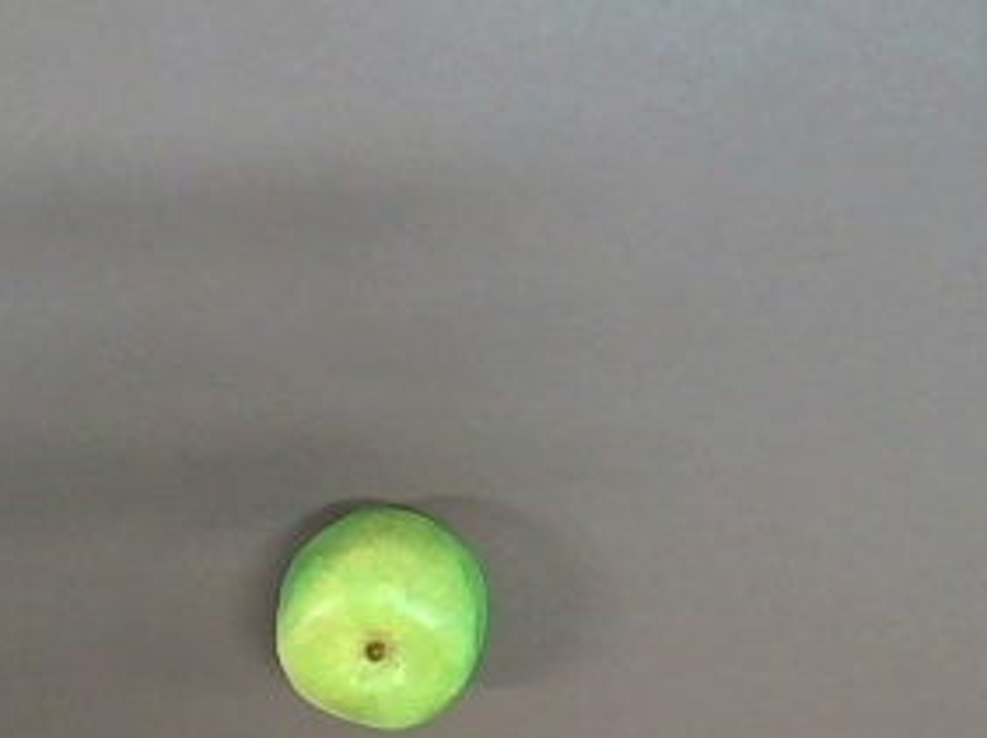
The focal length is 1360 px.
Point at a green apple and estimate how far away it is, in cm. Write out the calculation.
Pixel: (386, 596)
Edges: (347, 719), (415, 517)
Span in the image = sqrt((415 - 347)^2 + (719 - 517)^2) = 213 px
Actual span: about 7.9 cm
Distance = focal length * actual span / span in the image = 1360 * 7.9 / 213 = 50.4 cm
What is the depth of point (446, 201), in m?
0.51
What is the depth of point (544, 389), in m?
0.53
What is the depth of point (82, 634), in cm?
56.3
